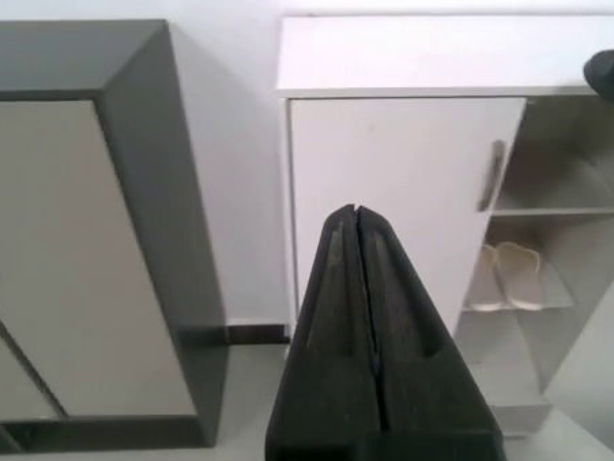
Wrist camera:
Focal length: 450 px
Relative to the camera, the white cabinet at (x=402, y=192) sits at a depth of 53.8 cm.
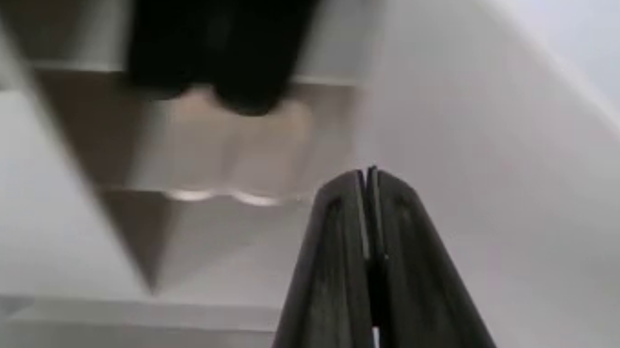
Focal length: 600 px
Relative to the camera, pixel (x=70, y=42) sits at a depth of 55.2 cm.
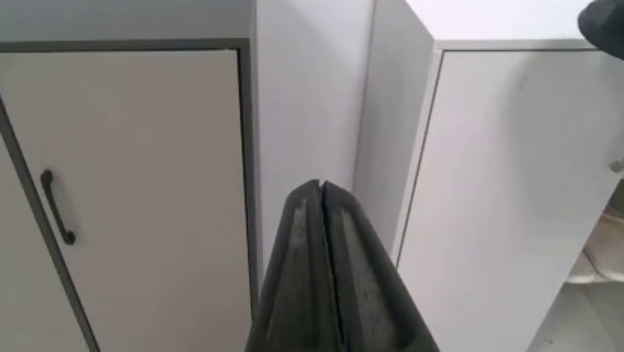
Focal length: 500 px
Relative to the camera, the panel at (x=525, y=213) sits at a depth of 63.8 cm.
